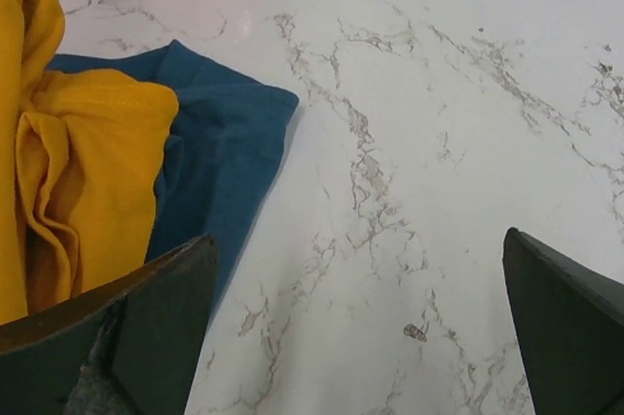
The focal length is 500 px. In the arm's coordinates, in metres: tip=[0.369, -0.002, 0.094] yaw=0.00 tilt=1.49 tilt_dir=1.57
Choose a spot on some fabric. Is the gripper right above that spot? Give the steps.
Fabric: at (56, 152)
Spot straight below the gripper: (358, 334)
Error right in the picture ≈ -0.101 m
Error up in the picture ≈ 0.034 m
Picture right, in the arm's axes = (cos(yaw), sin(yaw)) = (cos(0.00), sin(0.00)) = (1.000, 0.000)
Picture up, in the arm's axes = (-sin(yaw), cos(yaw)) = (0.000, 1.000)
Move = error right × picture right + error up × picture up = -0.101 × (1.000, 0.000) + 0.034 × (0.000, 1.000) = (-0.101, 0.034) m
Target = tip + move = (0.369, -0.002) + (-0.101, 0.034) = (0.268, 0.032) m
Length of the move = √((-0.101)² + 0.034²) = 0.107 m
Lined up (within 0.02 m)? 0.107 ≥ 0.02, so no
